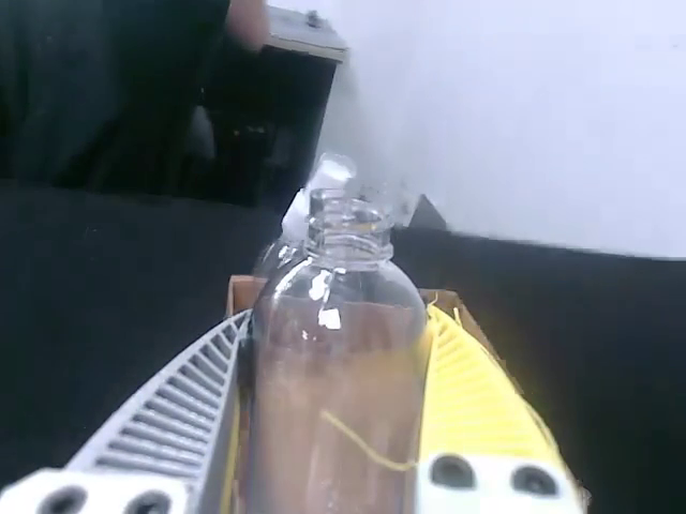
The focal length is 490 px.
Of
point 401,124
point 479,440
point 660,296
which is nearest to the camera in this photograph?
point 479,440

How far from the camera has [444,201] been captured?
123.3 cm

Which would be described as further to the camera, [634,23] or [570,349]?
[634,23]

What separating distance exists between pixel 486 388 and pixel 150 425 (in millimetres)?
65

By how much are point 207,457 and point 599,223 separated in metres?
0.876

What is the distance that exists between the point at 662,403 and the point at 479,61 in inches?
35.36

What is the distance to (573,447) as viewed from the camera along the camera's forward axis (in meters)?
0.350

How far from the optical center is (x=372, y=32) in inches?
57.90

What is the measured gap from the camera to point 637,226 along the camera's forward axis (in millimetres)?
758

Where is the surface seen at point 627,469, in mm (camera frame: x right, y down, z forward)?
(208, 154, 341)

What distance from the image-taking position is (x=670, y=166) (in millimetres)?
713

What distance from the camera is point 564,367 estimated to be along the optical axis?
0.435 m

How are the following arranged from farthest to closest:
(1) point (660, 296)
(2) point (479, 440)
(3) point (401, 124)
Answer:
(3) point (401, 124) > (1) point (660, 296) > (2) point (479, 440)

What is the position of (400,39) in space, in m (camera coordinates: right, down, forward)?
(0.198, -0.598, 1.388)

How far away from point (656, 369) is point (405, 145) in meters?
1.049

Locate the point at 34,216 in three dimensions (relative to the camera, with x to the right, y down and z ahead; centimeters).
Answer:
(-28.3, -3.2, 47.0)

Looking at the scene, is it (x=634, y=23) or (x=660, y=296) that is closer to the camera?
(x=660, y=296)

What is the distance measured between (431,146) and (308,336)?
49.48 inches

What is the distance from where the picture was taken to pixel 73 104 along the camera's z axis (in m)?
0.528

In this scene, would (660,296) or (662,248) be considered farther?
(662,248)

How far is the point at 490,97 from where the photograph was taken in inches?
42.41

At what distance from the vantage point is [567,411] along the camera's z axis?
0.384 meters

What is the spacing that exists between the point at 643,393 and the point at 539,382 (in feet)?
0.319
